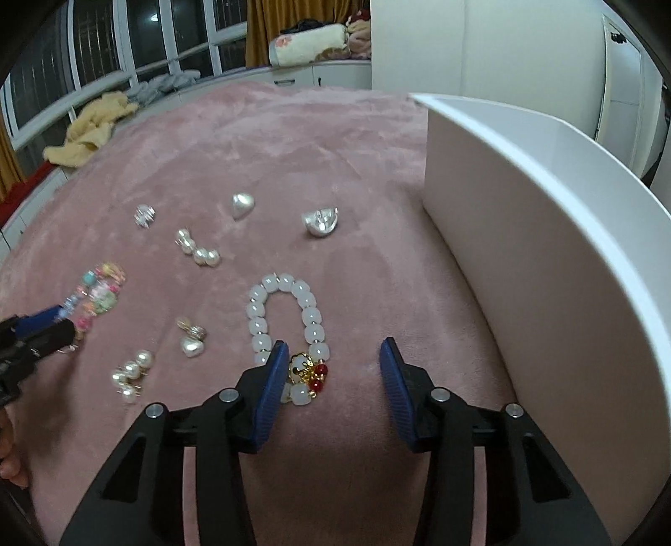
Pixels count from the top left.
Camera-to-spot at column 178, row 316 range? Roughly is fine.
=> Around 5 in
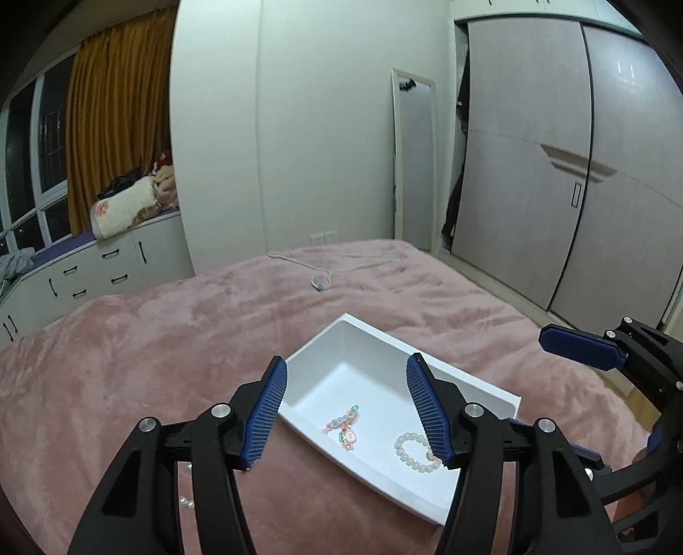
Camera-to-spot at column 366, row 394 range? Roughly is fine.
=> Around 16 in
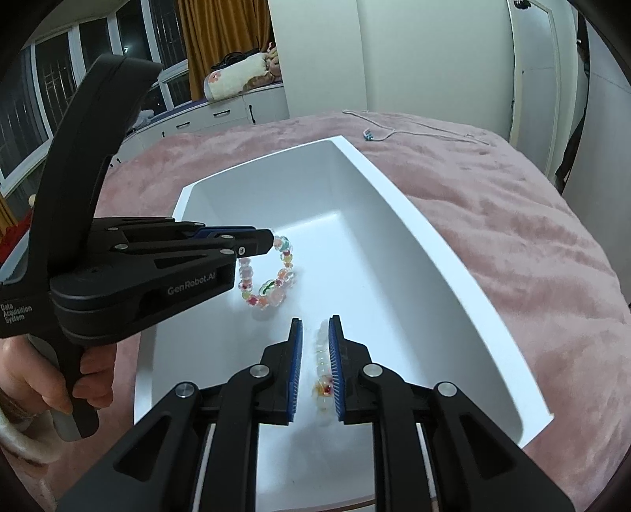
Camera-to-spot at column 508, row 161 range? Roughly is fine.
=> Around 13 in
